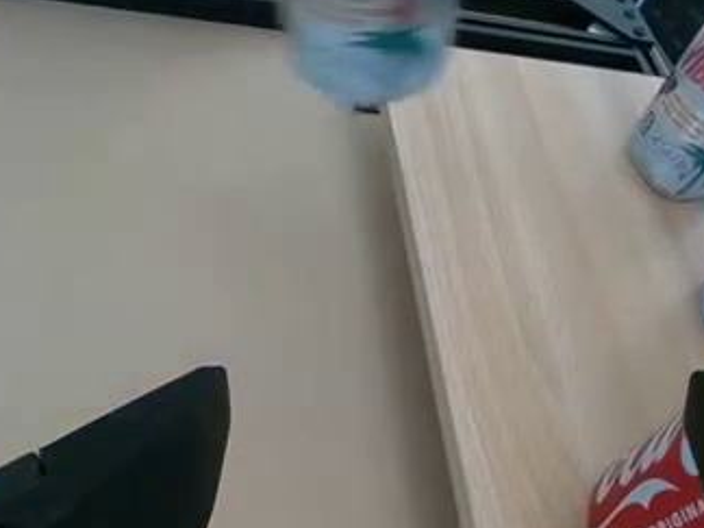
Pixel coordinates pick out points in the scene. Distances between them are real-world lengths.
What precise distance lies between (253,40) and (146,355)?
0.718ft

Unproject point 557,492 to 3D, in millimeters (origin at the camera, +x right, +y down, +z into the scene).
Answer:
(70, 78, 234)

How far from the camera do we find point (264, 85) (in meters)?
0.400

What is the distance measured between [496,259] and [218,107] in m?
0.178

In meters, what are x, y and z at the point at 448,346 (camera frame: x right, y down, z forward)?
(0.037, 0.031, 0.262)

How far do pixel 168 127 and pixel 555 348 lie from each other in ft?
0.726

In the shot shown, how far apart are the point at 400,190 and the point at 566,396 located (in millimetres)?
113

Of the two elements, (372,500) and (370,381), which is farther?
(370,381)

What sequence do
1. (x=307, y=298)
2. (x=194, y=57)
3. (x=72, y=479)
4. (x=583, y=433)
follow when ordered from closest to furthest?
(x=72, y=479)
(x=583, y=433)
(x=307, y=298)
(x=194, y=57)

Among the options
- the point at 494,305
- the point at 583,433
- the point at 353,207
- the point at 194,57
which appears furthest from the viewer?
the point at 194,57

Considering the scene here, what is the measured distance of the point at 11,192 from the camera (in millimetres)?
319

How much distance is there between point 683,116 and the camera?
1.032 ft

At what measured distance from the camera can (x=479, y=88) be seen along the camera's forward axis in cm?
36.1

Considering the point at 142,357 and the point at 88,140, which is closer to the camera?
the point at 142,357

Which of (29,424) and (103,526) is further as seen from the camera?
(29,424)

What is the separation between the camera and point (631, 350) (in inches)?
10.97

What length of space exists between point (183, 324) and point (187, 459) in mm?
212

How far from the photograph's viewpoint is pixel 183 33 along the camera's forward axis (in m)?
0.412

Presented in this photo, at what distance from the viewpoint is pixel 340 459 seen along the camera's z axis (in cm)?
27.3

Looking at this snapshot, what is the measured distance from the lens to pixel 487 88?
0.362 metres

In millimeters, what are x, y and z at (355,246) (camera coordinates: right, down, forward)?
(2, -8, 342)

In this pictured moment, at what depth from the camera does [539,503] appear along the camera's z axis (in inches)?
9.08

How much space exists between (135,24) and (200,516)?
1.212 ft
